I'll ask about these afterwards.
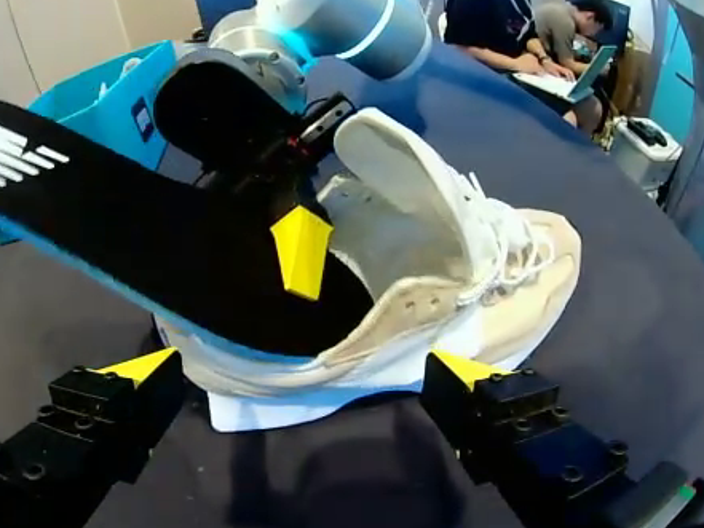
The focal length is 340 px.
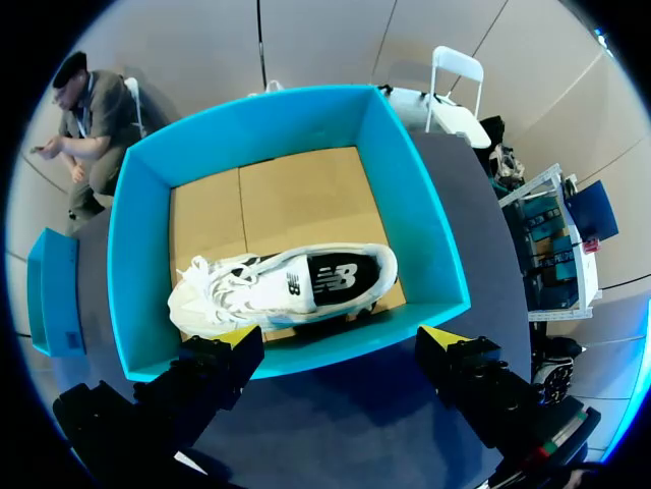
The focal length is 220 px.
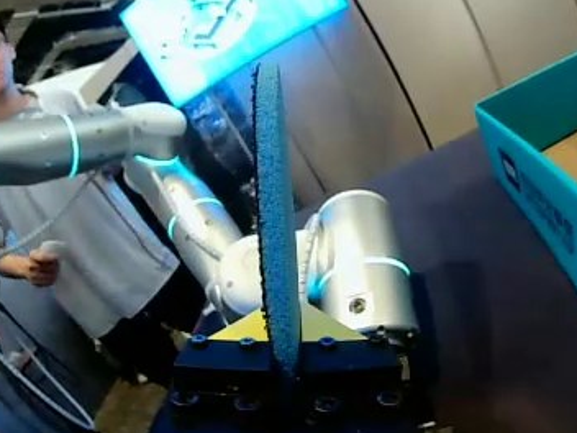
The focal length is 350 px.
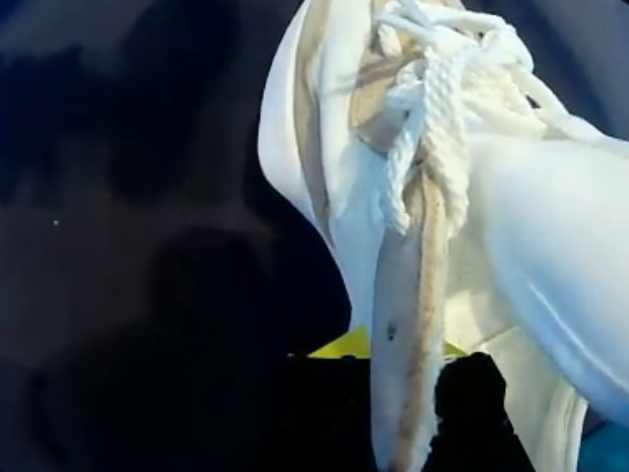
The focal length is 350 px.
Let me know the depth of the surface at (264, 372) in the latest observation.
It's 206 millimetres away.

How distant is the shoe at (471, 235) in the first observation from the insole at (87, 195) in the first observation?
Around 147 millimetres, point to point.

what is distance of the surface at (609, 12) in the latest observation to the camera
339 millimetres.

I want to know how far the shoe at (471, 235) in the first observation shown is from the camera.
I'd estimate 139 millimetres.

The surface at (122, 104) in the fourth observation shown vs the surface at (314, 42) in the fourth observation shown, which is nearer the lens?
Looks like the surface at (314, 42) in the fourth observation shown.

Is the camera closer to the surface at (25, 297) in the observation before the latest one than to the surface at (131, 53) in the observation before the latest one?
yes

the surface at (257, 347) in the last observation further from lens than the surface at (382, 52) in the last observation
yes

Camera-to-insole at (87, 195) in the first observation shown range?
80 millimetres from the camera.

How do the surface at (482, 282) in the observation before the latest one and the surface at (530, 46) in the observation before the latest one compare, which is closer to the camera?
The surface at (482, 282) in the observation before the latest one is nearer the lens.

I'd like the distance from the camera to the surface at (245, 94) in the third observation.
Estimated at 2093 millimetres.

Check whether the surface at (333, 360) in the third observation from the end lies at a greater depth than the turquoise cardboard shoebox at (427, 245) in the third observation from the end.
no

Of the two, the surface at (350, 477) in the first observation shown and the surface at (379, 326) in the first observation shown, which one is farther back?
The surface at (350, 477) in the first observation shown is farther.

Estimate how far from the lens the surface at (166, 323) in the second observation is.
Somewhere near 220 millimetres.

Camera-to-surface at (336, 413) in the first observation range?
200 millimetres, roughly.

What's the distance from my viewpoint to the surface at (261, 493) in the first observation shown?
165 millimetres, roughly.

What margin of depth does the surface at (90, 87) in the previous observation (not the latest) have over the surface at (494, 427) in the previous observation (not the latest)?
Depth difference is 1918 millimetres.

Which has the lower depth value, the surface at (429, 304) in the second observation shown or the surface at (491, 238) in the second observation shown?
Closer: the surface at (429, 304) in the second observation shown

